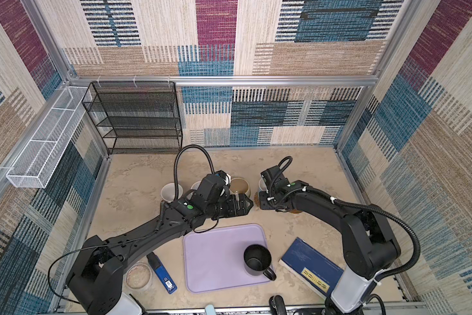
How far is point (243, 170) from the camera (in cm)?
115.7
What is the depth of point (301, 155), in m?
1.203
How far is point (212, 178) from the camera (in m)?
0.647
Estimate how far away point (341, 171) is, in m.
1.135
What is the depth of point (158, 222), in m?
0.543
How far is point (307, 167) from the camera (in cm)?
114.5
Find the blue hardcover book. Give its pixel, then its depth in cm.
(304, 262), 85.9 cm
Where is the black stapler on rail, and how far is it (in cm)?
(276, 302), 74.3 cm
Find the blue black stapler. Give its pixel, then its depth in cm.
(168, 279), 79.9 cm
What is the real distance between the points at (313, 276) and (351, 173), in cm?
59.3
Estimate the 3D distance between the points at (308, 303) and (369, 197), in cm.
54.6
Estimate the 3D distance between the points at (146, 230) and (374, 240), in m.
0.476
